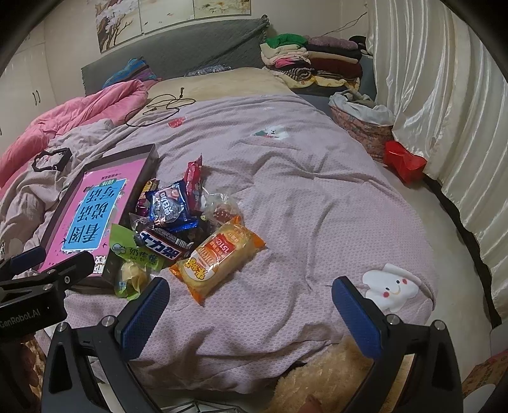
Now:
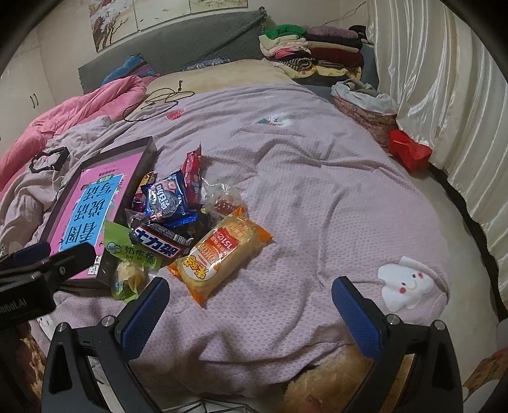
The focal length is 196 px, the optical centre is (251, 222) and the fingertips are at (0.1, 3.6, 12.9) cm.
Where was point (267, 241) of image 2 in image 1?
[260, 247]
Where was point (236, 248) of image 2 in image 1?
[232, 252]
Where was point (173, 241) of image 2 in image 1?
[175, 245]
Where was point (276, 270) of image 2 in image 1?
[268, 273]
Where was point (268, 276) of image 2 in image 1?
[260, 279]
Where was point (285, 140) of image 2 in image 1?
[280, 153]
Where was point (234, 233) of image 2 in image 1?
[231, 239]
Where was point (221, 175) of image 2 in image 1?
[219, 185]
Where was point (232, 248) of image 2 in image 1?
[229, 252]
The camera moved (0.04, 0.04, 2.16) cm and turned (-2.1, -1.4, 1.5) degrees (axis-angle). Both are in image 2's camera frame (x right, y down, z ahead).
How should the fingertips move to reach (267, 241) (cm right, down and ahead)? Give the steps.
Match in image 1: (260, 247)
Lens distortion: small
With the camera's turn undone = (260, 247) rotated by (2.1, 1.4, -1.5) degrees = (265, 239)
Parallax in x = 265 - 267 = -2 px, too small to triangulate
Depth ≈ 19.6 cm
Right of the camera = (x - centre x) * depth / focal length = (267 - 251) * 19.6 / 196 = 1.6 cm
Down from the camera = (y - centre y) * depth / focal length = (241 - 222) * 19.6 / 196 = 1.9 cm
From the fingertips = (right, down, depth) - fingertips = (1.6, 1.9, 19.6) - (0.1, 3.6, 12.9) = (1.5, -1.7, 6.7) cm
Between the fingers? no
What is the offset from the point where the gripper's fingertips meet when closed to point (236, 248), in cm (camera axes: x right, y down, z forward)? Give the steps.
Match in image 1: (232, 252)
Lens distortion: small
With the camera's turn undone = (232, 252) rotated by (2.1, 1.4, -1.5) degrees = (238, 245)
Parallax in y = 245 - 248 = -3 px, too small to triangulate
Depth ≈ 18.2 cm
Right of the camera = (x - centre x) * depth / focal length = (236 - 251) * 18.2 / 196 = -1.4 cm
Down from the camera = (y - centre y) * depth / focal length = (248 - 222) * 18.2 / 196 = 2.4 cm
From the fingertips = (right, down, depth) - fingertips = (-1.4, 2.4, 18.2) - (0.1, 3.6, 12.9) = (-1.5, -1.2, 5.3) cm
Between the fingers? no
